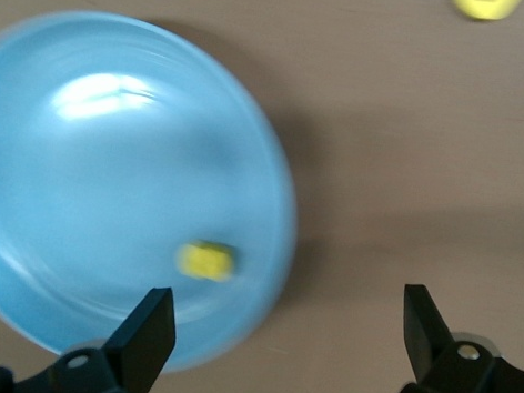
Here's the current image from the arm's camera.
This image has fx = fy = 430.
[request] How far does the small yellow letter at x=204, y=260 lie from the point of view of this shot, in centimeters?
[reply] 24 centimeters
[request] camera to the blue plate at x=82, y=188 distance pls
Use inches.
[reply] 10 inches
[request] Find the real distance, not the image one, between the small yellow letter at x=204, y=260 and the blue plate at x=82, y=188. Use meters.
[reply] 0.08 meters
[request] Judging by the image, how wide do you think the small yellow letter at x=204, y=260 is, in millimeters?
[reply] 21 millimeters
